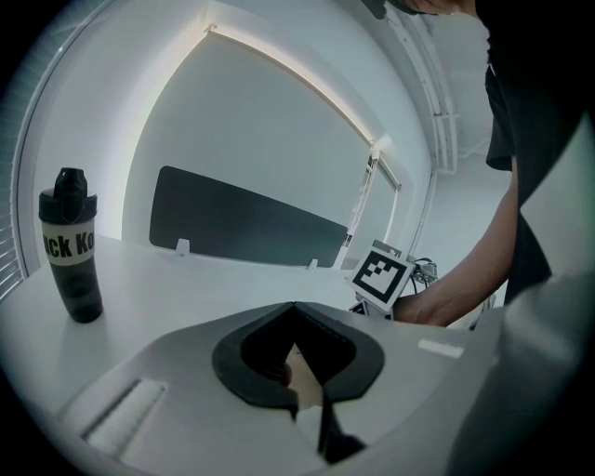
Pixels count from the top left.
Is point <393, 159> located more distant from the camera compared to point <250, 127>? Return a boolean.
Answer:
true
Is point <354, 138> located more distant from the camera compared to point <212, 152>? Return a boolean.
Answer:
true
Is point <387, 165> located more distant from the camera compared to point <193, 220>? Return a boolean.
Answer:
true
Where along the depth axis is point <375, 249>, counting from the camera (centimeters)? Round it.
Answer:
Around 18 cm.
How far is point <354, 138> from point <393, 159> (centimeters)? Round it.
Answer:
Best guess: 56 cm.
